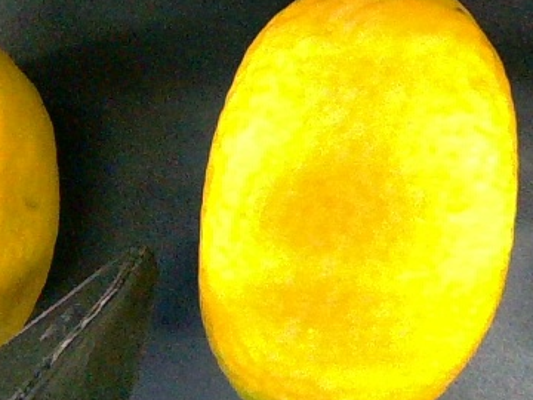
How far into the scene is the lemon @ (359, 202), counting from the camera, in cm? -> The depth of the lemon @ (359, 202) is 8 centimeters.
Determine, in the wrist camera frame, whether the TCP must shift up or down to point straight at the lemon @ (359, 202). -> Judging by the wrist camera, the tool tip reaches alignment with the lemon @ (359, 202) by moving up.
